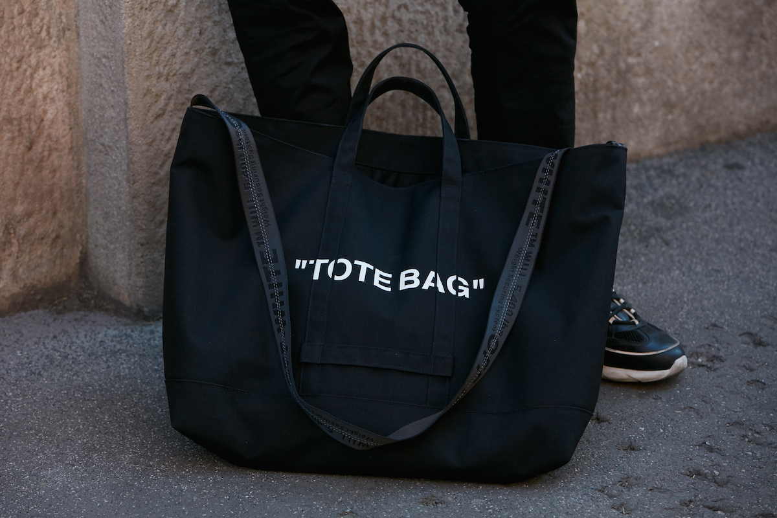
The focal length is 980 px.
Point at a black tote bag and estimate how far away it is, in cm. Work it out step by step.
Position in the image: (387, 293)
Edge pixels: (166, 278), (607, 312)
Size in pixels = √((607 - 166)² + (312 - 278)²) = 442 px
Real size ≈ 49.0 cm
Distance = focal length · real size / size in pixels = 980 · 49.0 / 442 = 108.6 cm
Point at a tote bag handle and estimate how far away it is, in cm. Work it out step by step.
Position in the image: (342, 205)
Edge pixels: (403, 79), (440, 398)
Size in pixels = √((440 - 403)² + (398 - 79)²) = 321 px
Real size ≈ 36.9 cm
Distance = focal length · real size / size in pixels = 980 · 36.9 / 321 = 112.7 cm
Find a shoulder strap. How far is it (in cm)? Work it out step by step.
Position in the image: (278, 279)
Edge pixels: (253, 241), (514, 319)
Size in pixels = √((514 - 253)² + (319 - 241)²) = 272 px
Real size ≈ 30.4 cm
Distance = focal length · real size / size in pixels = 980 · 30.4 / 272 = 109.5 cm
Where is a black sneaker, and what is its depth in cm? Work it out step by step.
Position in the image: (638, 348)
Edge pixels: (610, 322), (673, 375)
Size in pixels = √((673 - 610)² + (375 - 322)²) = 82 px
Real size ≈ 10.7 cm
Distance = focal length · real size / size in pixels = 980 · 10.7 / 82 = 127.9 cm
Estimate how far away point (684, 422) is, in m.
1.19
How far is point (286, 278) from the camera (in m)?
1.09
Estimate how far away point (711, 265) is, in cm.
162.3
